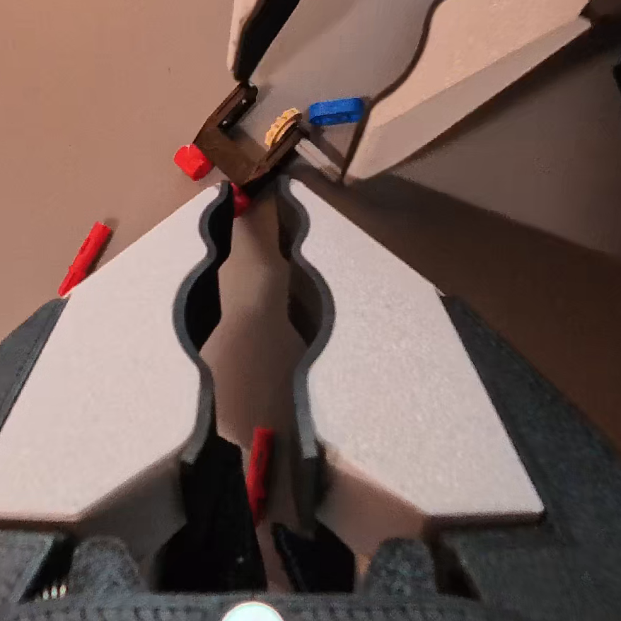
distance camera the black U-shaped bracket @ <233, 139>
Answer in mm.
157 mm or so.
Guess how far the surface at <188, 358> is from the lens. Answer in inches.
That's 3.2 in.
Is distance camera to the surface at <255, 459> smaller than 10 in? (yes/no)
yes
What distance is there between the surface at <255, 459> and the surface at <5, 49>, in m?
Roughly 0.153 m in a straight line.
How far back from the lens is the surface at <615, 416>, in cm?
It's 14.4 cm away.
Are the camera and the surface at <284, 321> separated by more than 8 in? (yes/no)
no
